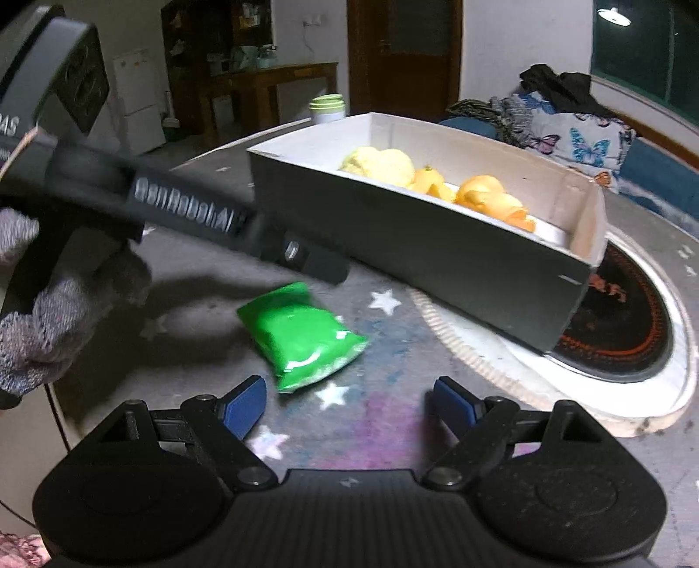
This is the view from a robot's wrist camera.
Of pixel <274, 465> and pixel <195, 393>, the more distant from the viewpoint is pixel <195, 393>.
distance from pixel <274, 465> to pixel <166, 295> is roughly 0.164 metres
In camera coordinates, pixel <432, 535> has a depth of 0.039 metres.
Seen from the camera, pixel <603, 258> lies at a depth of 0.261 metres.
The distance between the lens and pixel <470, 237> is 0.171 metres.
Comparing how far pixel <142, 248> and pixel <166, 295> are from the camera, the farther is pixel <142, 248>.
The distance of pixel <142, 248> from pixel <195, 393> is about 0.201 metres.
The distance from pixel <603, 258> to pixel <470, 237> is 0.220 metres.
